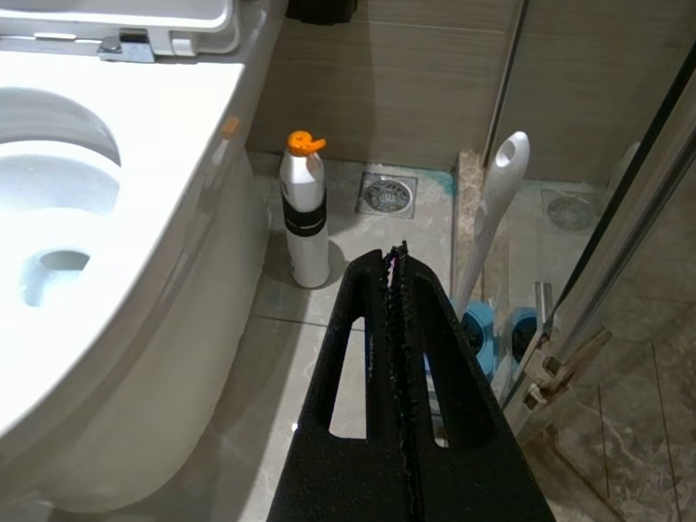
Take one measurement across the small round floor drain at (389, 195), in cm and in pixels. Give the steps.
Actual size ≈ 7.9 cm
Edges: (364, 195), (410, 195)
Size in the image = 410 − 364 = 46 px
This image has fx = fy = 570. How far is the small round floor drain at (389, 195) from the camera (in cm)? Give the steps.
Distance = focal length × actual size / size in the image = 570 × 7.9 / 46 = 97.9 cm
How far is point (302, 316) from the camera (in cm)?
85.1
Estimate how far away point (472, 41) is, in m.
0.799
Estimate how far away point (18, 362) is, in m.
0.364
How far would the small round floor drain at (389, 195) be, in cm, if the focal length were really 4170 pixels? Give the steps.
Distance = focal length × actual size / size in the image = 4170 × 7.9 / 46 = 716.2 cm
